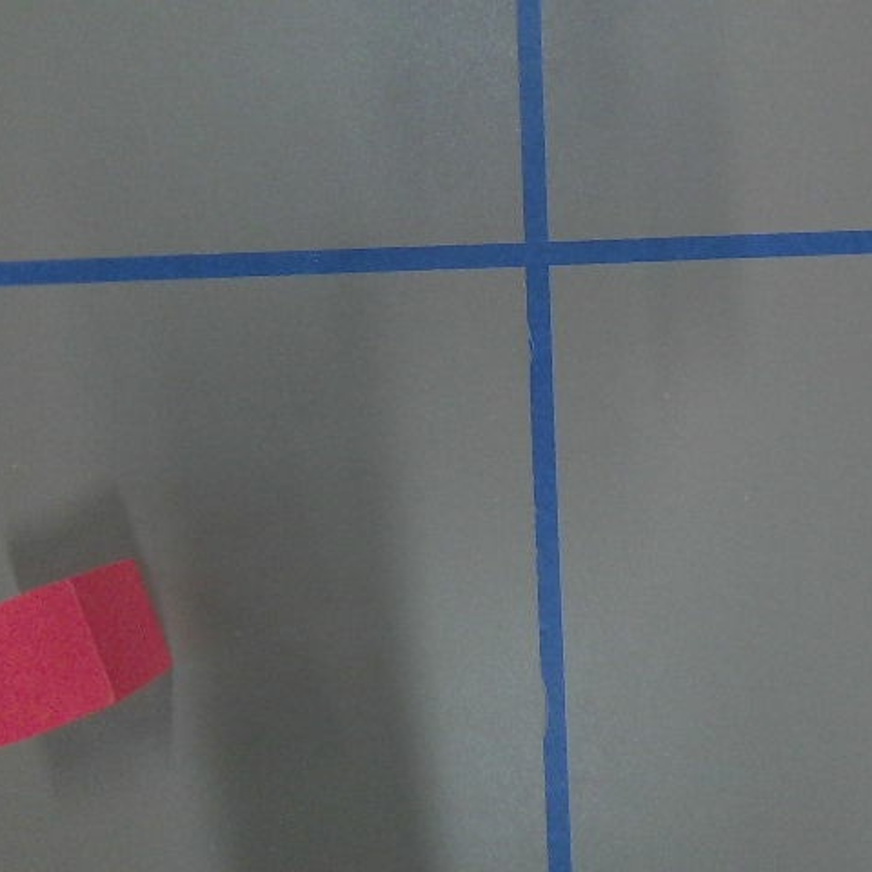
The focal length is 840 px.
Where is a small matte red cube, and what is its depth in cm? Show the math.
Pixel: (71, 645)
Edge pixels: (36, 588), (83, 714)
Apparent size = sqrt((83 - 36)^2 + (714 - 588)^2) = 134 px
Physical size ≈ 4.9 cm
Depth = focal length * physical size / apparent size = 840 * 4.9 / 134 = 30.7 cm
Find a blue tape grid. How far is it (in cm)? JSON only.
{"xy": [544, 253], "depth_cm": 35.1}
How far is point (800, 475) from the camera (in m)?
0.359
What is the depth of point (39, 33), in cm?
34.0
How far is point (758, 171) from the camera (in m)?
0.352
